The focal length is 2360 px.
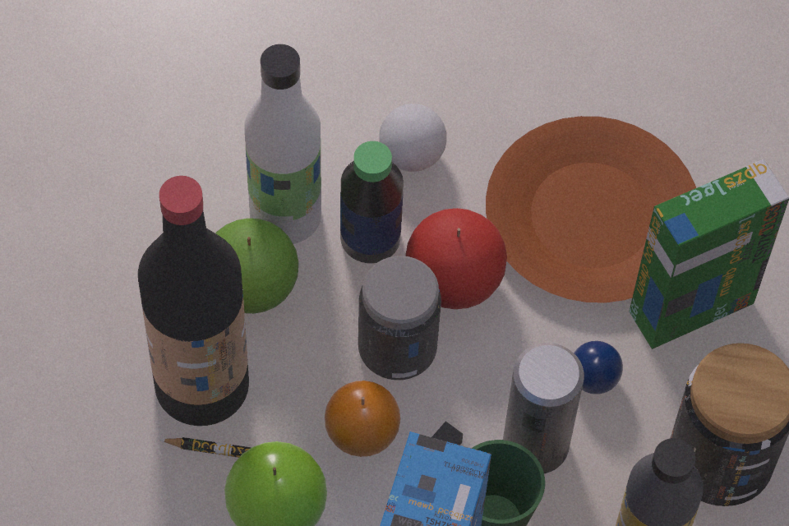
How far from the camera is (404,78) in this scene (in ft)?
6.71

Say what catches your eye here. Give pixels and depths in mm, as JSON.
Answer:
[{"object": "ball", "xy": [599, 366], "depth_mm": 1870}, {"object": "bottle", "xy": [371, 204], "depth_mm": 1875}]

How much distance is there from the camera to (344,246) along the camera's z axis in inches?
76.97

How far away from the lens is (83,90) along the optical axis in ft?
6.66

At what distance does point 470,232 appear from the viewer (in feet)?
6.19

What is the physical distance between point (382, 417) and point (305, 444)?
0.08 metres

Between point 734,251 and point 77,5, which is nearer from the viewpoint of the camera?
point 734,251

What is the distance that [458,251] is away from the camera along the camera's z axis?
6.163ft

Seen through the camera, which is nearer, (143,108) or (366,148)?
(366,148)

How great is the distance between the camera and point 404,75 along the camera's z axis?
80.56 inches

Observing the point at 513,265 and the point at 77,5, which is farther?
the point at 77,5

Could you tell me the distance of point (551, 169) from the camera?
199.8cm

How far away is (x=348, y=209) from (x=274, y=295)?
0.297ft

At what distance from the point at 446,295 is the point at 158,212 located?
0.862 ft

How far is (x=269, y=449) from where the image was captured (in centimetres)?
180.1

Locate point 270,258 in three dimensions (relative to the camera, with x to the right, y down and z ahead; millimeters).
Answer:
(-98, -4, 1880)

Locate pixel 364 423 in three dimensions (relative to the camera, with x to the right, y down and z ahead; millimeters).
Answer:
(-23, 124, 1830)

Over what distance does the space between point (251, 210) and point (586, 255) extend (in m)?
0.28
